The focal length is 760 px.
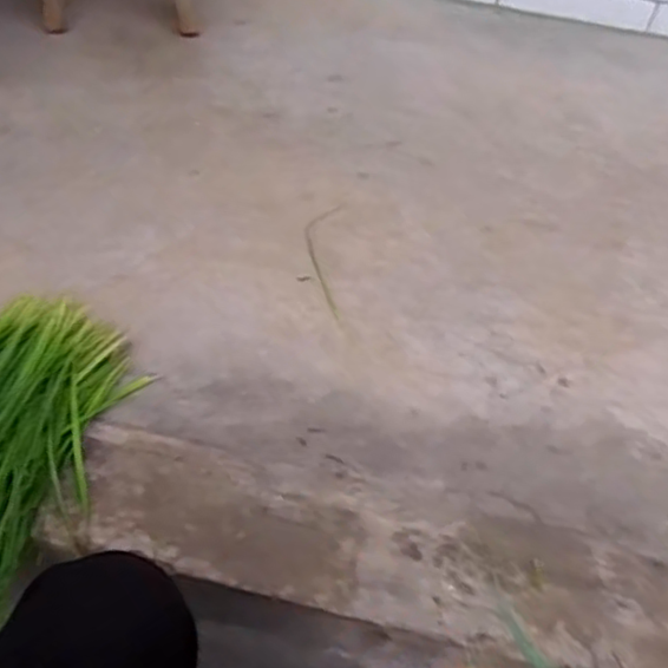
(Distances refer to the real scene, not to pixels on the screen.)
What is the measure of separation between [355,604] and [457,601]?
0.08 m

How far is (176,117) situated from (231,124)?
0.258 feet

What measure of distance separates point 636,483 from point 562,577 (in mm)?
128

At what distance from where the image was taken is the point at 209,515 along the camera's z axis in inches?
24.74

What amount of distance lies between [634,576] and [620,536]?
36 millimetres

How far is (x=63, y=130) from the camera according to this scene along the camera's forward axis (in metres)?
0.98

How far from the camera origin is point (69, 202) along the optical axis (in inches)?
34.98

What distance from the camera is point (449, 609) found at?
0.60m

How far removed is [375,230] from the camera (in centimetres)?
91.7

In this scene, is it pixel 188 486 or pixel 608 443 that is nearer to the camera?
pixel 188 486

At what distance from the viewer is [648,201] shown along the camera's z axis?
107.5cm

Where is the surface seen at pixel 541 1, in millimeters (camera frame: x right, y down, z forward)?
(401, -645, 1442)

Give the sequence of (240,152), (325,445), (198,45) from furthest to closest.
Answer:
(198,45)
(240,152)
(325,445)

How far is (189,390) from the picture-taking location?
71.4 cm

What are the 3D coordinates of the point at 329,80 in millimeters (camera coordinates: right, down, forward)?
(-7, -418, 1224)

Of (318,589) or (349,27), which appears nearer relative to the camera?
(318,589)

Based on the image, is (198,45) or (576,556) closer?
(576,556)

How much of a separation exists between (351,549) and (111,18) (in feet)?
3.52

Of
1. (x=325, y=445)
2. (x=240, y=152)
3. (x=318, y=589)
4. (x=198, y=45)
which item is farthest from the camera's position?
(x=198, y=45)

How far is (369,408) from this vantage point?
73.2 centimetres

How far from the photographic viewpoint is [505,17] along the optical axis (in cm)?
145.0

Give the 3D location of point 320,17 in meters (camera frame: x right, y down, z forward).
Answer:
(-0.025, -0.574, 1.338)

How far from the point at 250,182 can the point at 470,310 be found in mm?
336
